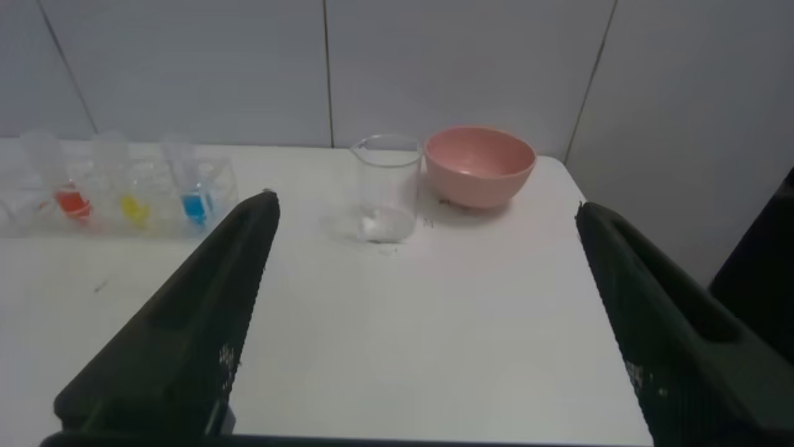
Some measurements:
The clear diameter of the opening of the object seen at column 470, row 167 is 5.6 inches.
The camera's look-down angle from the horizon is 37 degrees.
